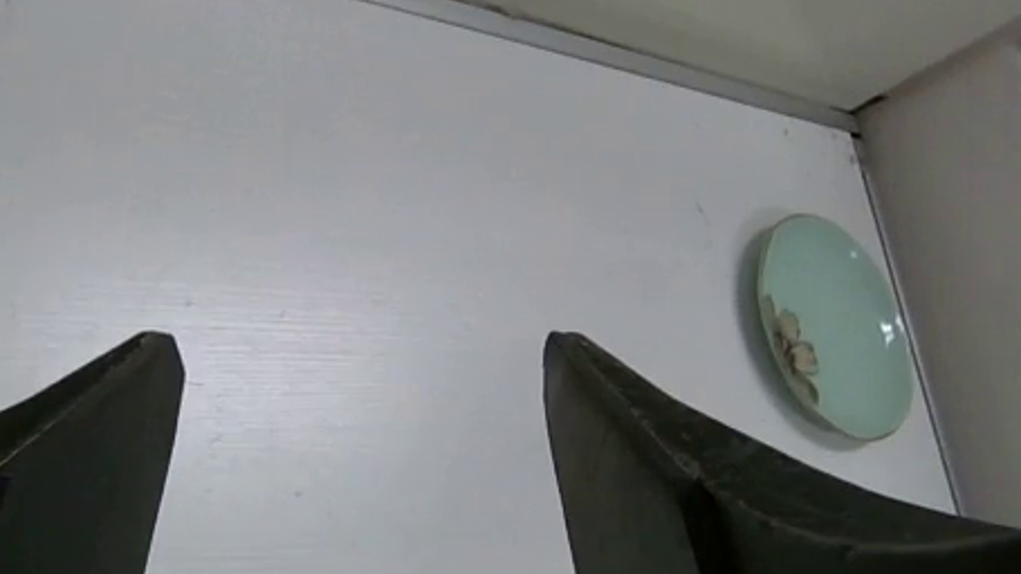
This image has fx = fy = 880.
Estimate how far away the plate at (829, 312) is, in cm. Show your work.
Physical size ≈ 20.0 cm
Edges: (796, 215), (870, 438)
Size in the image = √((870 - 796)² + (438 - 215)²) = 235 px
Distance from the camera = focal length × physical size / size in the image = 880 × 20.0 / 235 = 74.9 cm
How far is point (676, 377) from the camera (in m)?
0.637
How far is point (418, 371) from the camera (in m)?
0.531
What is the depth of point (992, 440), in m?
0.807
